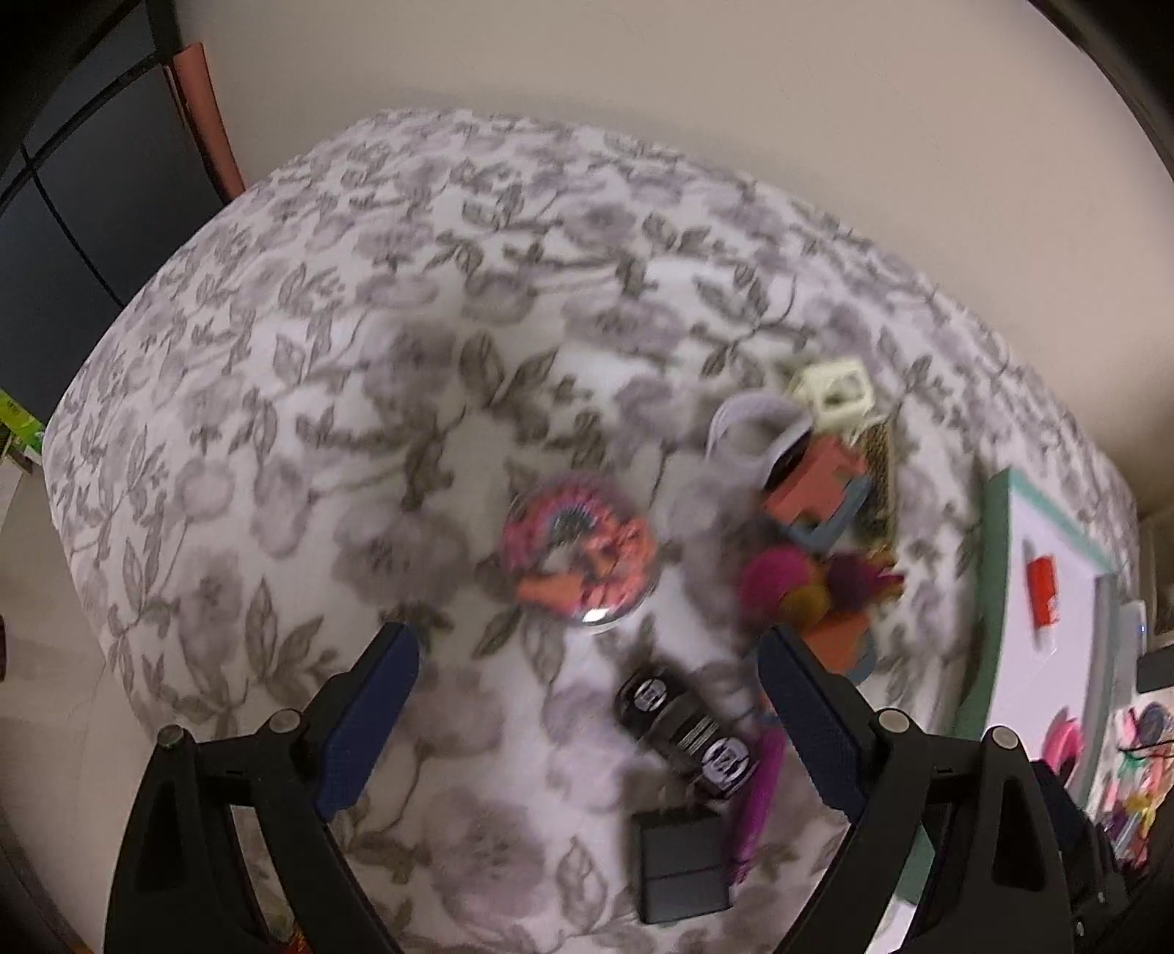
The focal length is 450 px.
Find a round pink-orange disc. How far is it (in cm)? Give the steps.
Position in the image: (576, 558)
Edges: (506, 519), (654, 578)
Span in the image = sqrt((654 - 506)^2 + (578 - 519)^2) = 159 px
Real span ≈ 6.8 cm
Depth = focal length * real span / span in the image = 450 * 6.8 / 159 = 19.2 cm
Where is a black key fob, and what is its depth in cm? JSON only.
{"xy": [685, 723], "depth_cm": 16.5}
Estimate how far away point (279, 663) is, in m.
0.185
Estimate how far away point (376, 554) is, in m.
0.210
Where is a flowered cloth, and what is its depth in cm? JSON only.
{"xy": [331, 368], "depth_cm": 25.0}
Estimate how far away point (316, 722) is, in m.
0.069
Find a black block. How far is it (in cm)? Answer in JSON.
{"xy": [679, 863], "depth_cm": 14.0}
